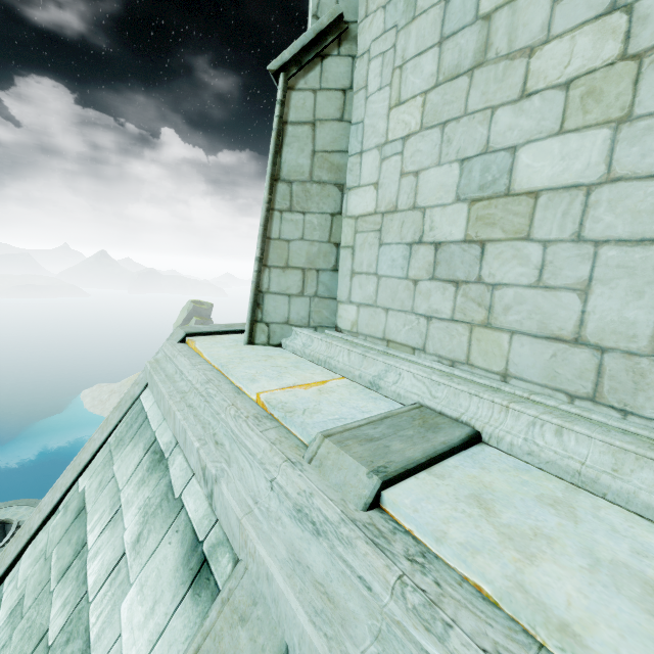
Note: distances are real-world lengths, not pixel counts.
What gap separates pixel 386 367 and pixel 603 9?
2.85 meters

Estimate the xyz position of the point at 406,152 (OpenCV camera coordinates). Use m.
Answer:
(0.80, -1.77, 3.32)

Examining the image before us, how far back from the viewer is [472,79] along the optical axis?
2.74 meters

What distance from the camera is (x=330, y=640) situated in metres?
1.32

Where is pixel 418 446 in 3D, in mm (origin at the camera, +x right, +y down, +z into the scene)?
(571, 743, 2041)

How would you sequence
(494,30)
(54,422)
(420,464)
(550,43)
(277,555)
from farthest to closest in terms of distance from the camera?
(54,422) > (494,30) > (550,43) > (420,464) > (277,555)

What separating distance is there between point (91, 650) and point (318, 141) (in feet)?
17.0

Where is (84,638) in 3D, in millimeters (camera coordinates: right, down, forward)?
(-1848, 2370, 2490)

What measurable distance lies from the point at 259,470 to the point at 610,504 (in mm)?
1991

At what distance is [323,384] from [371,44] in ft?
12.4

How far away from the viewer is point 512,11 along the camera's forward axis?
2.47 m

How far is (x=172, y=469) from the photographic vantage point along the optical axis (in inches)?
118

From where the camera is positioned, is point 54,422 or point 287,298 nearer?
point 287,298

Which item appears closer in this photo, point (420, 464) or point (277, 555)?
point (277, 555)

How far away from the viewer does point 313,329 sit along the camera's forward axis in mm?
4438

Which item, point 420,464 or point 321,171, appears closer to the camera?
point 420,464

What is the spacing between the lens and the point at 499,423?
7.37 ft

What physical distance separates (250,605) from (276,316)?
3.20m

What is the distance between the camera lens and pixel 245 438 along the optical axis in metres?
2.42

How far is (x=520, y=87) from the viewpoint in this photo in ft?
8.07

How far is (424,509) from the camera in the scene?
1.59m

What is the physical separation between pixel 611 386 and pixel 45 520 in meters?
6.15

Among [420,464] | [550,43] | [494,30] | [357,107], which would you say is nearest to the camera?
[420,464]
